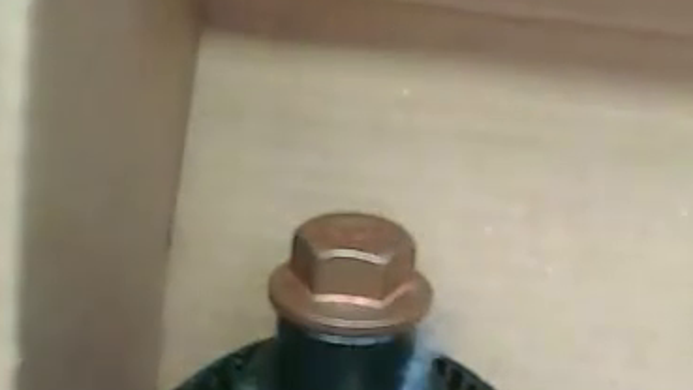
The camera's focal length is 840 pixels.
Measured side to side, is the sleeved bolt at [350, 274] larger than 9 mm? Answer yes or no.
Yes.
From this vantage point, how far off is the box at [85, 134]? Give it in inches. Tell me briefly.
The box at [85, 134] appears at a camera distance of 3 in.
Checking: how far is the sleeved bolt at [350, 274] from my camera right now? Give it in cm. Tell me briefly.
The sleeved bolt at [350, 274] sits 10 cm from the camera.
